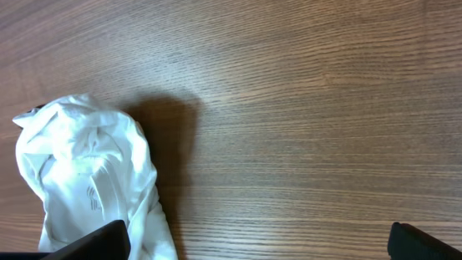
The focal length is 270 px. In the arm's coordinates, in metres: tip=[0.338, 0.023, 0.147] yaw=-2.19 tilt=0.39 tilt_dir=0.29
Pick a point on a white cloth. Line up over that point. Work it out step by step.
White cloth: at (88, 170)
Going straight down, the gripper lands at: (320, 142)
Gap right in the picture: about -0.195 m
Gap up in the picture: about -0.026 m
Picture right, in the arm's axes = (cos(yaw), sin(yaw)) = (cos(-2.19), sin(-2.19)) = (-0.580, -0.814)
Picture up, in the arm's axes = (-sin(yaw), cos(yaw)) = (0.814, -0.580)
Move = gap right * picture right + gap up * picture up = -0.195 * (-0.580, -0.814) + (-0.026) * (0.814, -0.580) = (0.092, 0.174) m
New position = tip + move = (0.338, 0.023) + (0.092, 0.174) = (0.430, 0.197) m
Length of the move = sqrt(0.092^2 + 0.174^2) = 0.197 m
Lined up already (within 0.02 m)? 0.197 >= 0.02, so no
